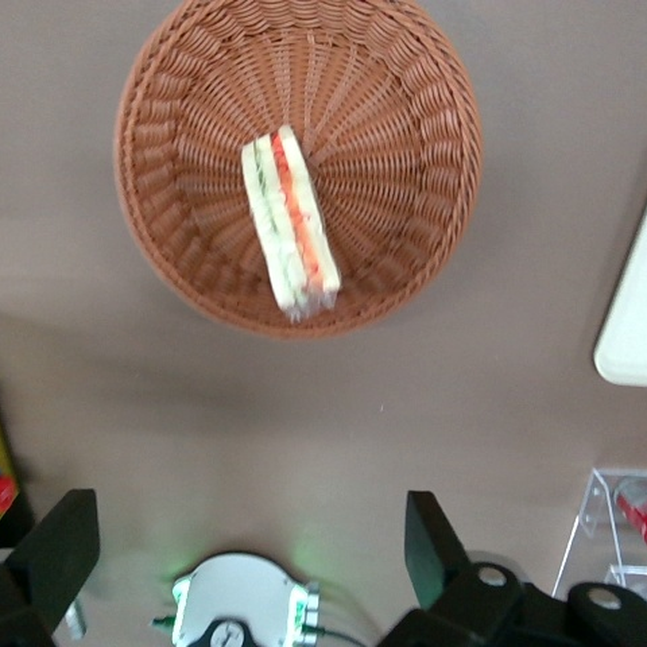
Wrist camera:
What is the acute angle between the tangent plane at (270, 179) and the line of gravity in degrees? 38
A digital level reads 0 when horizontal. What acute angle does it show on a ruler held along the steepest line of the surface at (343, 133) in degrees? 4
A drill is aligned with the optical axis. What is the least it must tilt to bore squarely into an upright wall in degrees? 64
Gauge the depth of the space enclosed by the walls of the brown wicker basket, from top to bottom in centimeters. 4
